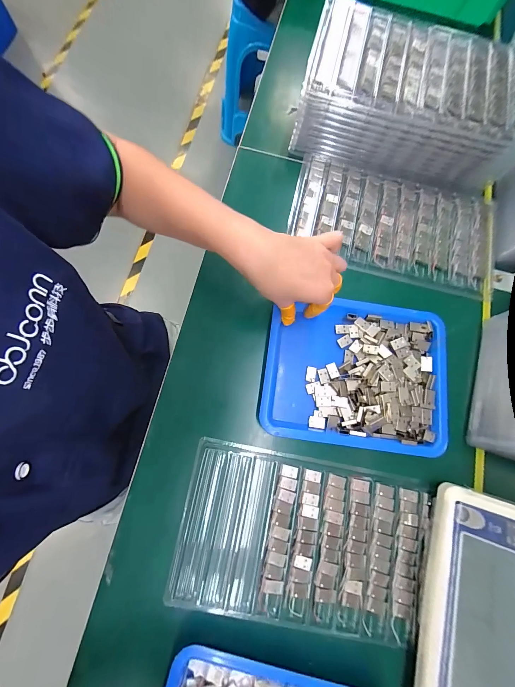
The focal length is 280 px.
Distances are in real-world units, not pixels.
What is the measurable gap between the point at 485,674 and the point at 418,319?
0.339m

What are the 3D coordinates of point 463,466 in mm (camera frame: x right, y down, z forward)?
(249, 149, 335)

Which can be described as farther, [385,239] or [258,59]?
[258,59]

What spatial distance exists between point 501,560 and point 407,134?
49.5cm

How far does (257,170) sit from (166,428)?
0.422 m

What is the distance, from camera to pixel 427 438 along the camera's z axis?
1.026ft

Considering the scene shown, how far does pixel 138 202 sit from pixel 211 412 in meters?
0.270

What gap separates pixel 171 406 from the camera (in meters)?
0.375

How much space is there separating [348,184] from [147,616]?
594 millimetres

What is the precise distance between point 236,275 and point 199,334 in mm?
95

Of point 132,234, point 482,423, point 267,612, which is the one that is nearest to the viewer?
point 267,612

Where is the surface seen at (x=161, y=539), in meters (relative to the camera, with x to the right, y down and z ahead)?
(-0.113, 0.231, 0.325)

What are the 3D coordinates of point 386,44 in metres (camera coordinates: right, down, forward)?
(0.168, -0.388, 0.359)

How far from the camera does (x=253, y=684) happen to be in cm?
26.8

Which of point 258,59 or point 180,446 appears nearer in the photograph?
point 180,446

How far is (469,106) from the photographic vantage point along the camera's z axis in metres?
0.349

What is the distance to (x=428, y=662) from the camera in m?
0.264

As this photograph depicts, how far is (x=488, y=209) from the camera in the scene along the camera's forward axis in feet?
1.346

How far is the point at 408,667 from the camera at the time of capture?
27.5 cm

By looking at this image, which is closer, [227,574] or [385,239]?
[227,574]

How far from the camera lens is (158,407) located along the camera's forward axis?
0.371 meters

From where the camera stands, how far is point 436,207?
0.407 metres

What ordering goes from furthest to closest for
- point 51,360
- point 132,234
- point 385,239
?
point 132,234 > point 385,239 > point 51,360
